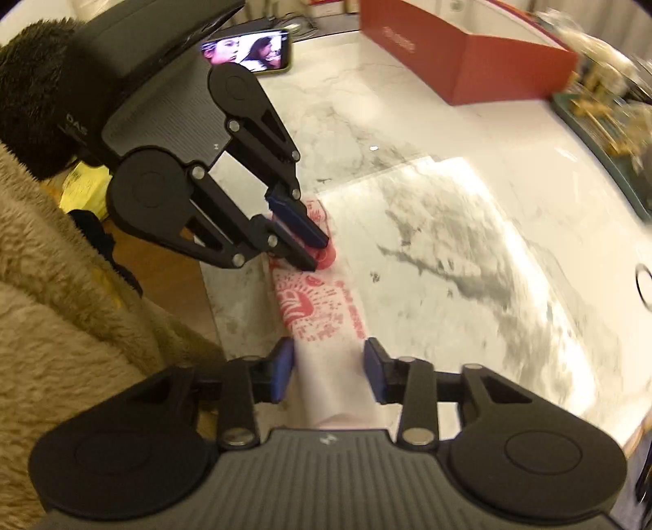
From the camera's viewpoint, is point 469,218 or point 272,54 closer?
point 469,218

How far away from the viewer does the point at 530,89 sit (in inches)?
15.10

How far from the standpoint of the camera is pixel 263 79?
0.428 m

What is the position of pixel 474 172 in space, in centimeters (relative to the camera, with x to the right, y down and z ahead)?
(18.2, -12.9, 32.6)

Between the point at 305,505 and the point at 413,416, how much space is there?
36mm

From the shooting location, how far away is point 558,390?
224 mm

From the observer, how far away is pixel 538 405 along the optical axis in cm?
5.8

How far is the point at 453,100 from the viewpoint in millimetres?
372

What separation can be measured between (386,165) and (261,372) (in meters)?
0.302

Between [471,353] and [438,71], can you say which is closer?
[471,353]

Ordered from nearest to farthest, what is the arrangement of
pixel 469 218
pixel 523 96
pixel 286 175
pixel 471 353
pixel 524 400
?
pixel 524 400 < pixel 286 175 < pixel 471 353 < pixel 469 218 < pixel 523 96

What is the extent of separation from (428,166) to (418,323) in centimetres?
19.1

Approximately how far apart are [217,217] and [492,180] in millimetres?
328

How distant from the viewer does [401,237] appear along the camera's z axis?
11.68 inches

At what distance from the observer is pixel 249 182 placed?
335 mm

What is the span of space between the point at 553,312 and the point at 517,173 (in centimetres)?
18.7

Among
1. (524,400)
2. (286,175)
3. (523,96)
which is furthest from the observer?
(523,96)

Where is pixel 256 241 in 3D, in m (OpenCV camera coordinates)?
(-0.035, -0.018, 0.151)

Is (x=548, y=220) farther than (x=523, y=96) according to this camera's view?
No

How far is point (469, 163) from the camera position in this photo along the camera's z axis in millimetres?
332

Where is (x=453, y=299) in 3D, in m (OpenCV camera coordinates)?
(0.120, 0.021, 0.269)

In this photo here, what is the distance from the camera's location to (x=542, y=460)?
0.040m

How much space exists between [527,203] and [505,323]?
0.533ft
